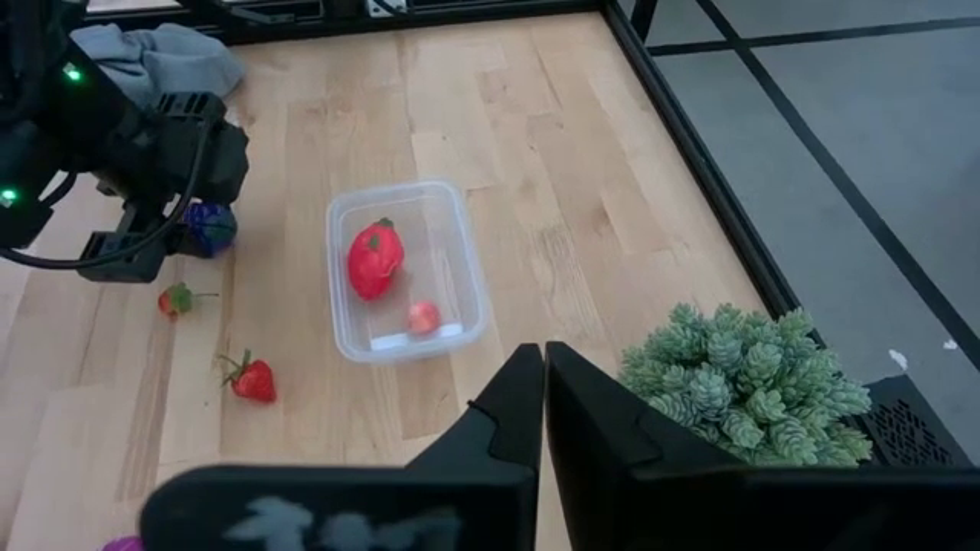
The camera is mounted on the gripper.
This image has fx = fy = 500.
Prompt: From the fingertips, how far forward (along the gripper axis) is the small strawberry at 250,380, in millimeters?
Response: approx. 239 millimeters

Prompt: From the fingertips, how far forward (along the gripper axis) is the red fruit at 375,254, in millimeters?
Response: approx. 314 millimeters

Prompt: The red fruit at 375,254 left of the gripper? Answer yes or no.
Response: yes

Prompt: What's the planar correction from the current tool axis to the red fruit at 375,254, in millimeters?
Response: left 111 millimeters / down 76 millimeters

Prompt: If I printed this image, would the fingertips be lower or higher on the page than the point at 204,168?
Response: lower

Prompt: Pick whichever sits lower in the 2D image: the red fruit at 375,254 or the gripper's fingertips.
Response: the gripper's fingertips

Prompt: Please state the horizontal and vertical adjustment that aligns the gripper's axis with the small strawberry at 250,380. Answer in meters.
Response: left 0.201 meters / down 0.156 meters

